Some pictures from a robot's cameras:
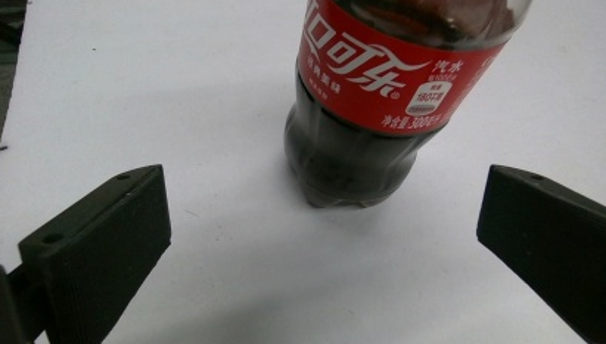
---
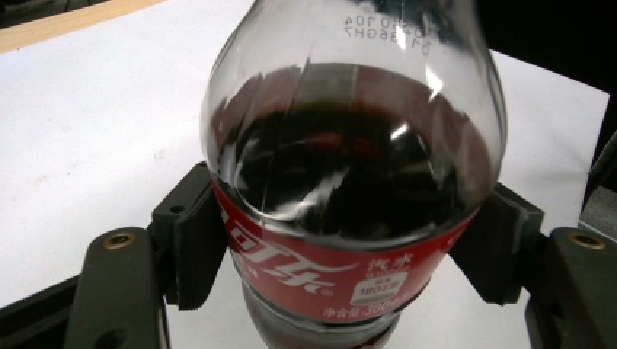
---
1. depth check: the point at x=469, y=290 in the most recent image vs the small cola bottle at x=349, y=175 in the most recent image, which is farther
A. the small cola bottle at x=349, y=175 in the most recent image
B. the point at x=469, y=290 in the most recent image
B.
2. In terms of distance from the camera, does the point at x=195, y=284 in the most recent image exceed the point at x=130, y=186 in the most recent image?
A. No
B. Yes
A.
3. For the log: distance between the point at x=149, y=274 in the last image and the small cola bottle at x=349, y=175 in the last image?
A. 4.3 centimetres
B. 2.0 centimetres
A.
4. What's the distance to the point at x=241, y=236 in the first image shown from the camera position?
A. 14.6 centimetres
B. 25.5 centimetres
A.
